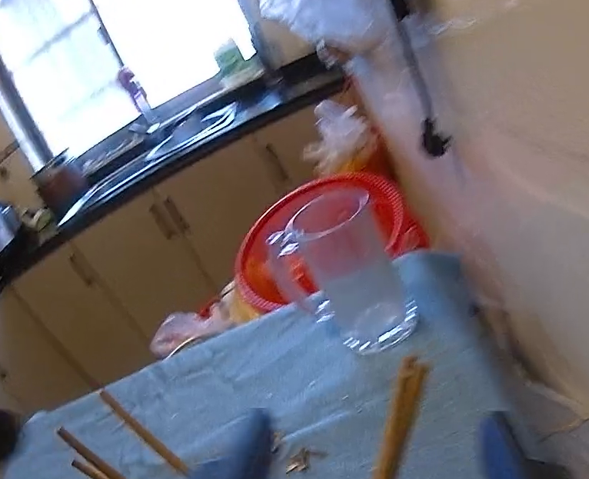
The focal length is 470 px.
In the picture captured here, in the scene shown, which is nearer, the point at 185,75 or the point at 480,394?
the point at 480,394

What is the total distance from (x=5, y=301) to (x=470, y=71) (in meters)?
1.73

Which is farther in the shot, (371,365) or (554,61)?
(371,365)

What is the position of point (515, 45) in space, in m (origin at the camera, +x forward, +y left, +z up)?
(0.316, -0.164, 0.157)

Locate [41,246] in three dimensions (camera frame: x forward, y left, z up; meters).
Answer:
(1.559, 0.934, 0.001)

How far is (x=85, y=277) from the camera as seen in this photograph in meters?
1.61

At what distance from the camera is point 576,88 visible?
260 mm

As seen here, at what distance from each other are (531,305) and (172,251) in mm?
1278

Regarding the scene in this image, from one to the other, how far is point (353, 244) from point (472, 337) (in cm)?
15.2

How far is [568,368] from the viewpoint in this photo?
19.25 inches

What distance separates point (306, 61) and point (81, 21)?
1.05 meters

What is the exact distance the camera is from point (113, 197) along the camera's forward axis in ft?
4.94

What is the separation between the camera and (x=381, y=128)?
1.23 m

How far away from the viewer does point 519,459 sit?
0.08 metres

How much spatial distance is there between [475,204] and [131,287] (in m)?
1.34

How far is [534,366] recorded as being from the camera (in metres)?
0.65

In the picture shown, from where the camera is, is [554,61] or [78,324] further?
[78,324]

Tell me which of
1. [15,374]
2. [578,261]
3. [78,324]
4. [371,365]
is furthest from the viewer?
[78,324]

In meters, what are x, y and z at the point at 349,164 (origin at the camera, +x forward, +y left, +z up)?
(1.262, -0.145, 0.203)

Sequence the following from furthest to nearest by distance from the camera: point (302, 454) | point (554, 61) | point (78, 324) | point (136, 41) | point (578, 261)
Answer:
point (136, 41) → point (78, 324) → point (302, 454) → point (578, 261) → point (554, 61)

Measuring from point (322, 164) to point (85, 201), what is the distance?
39.50 inches

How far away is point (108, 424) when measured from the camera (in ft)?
1.90

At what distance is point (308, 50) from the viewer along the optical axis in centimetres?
182.8
